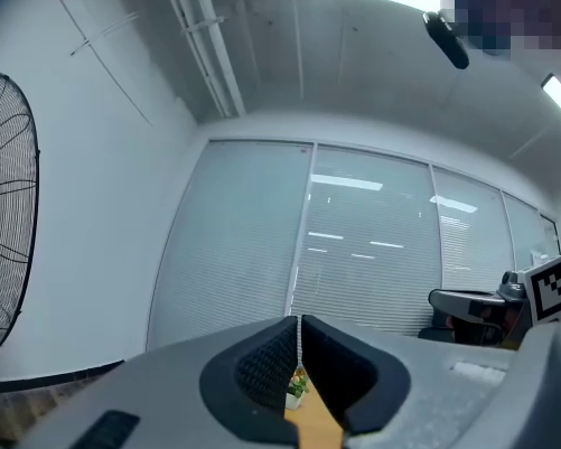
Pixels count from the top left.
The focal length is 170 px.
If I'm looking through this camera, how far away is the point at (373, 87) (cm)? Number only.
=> 160.9
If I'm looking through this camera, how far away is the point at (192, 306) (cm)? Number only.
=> 110.9
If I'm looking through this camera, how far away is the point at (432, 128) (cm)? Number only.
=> 134.7
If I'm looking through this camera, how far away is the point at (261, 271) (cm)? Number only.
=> 112.6
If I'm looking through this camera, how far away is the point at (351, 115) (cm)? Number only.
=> 152.6
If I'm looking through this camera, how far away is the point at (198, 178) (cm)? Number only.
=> 150.4
